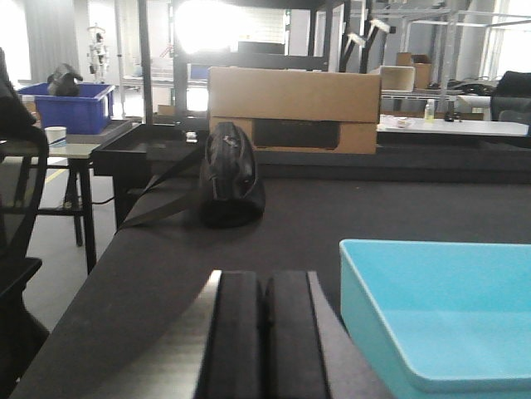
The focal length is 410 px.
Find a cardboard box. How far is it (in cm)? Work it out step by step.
Pixel: (299, 100)
Endpoints: (209, 107), (378, 114)
Size in pixels = √((378 − 209)² + (114 − 107)²) = 169 px
Real size ≈ 45.5 cm
Depth = focal length × real size / size in pixels = 410 × 45.5 / 169 = 110.4 cm
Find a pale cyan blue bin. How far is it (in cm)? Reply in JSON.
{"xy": [436, 313], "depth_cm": 52.5}
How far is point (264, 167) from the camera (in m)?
1.052
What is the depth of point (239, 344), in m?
0.084
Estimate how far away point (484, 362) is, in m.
0.437
